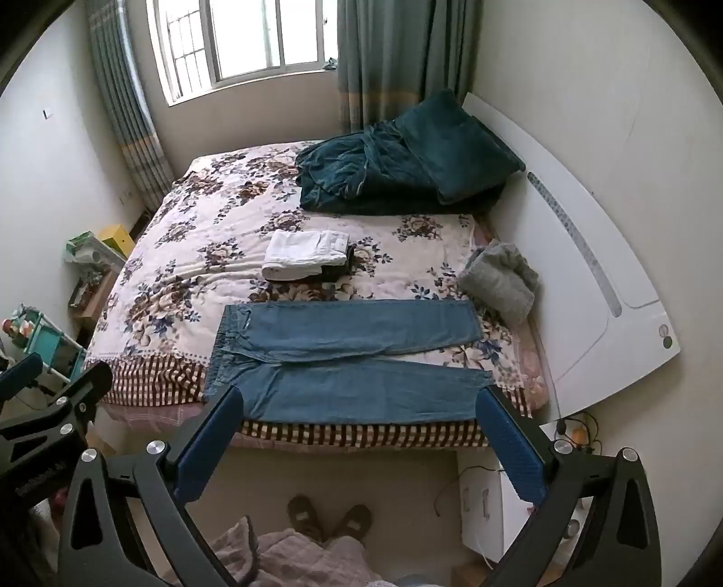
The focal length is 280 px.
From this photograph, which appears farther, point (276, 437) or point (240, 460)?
point (240, 460)

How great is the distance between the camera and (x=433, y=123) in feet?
3.643

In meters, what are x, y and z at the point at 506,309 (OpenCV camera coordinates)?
(0.489, 0.012, 0.834)

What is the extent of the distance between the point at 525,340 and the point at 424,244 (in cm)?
53.6

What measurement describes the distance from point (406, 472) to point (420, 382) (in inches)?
20.08

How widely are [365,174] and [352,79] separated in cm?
94.6

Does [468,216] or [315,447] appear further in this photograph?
[468,216]

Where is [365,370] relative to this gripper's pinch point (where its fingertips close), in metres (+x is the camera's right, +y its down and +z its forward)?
(0.018, 0.147, 0.649)

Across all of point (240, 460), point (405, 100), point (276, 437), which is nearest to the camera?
point (276, 437)

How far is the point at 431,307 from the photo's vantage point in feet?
2.962

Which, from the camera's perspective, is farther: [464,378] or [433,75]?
[433,75]

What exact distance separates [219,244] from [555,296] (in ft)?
4.344

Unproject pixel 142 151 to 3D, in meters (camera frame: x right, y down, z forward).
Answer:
(-1.775, -1.262, 1.497)

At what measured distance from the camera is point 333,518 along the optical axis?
2.846 feet

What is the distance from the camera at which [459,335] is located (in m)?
0.842

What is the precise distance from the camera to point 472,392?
732mm

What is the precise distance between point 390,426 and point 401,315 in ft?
1.157

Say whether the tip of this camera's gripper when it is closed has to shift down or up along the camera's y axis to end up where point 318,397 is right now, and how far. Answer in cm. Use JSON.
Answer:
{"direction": "down", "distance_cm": 21.1}

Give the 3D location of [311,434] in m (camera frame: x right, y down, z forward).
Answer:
(-0.127, 0.342, 0.681)

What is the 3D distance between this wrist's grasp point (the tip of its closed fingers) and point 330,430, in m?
0.632

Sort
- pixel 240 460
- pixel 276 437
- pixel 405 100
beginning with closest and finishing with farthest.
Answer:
pixel 276 437 < pixel 240 460 < pixel 405 100

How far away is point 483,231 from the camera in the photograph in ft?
3.736

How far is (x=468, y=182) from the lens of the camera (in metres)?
1.010

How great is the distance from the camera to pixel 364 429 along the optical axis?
0.685m

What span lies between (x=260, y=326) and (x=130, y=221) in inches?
84.08

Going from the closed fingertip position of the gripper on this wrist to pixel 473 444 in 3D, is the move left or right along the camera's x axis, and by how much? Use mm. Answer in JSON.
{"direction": "right", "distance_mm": 322}

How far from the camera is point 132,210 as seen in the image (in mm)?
1795
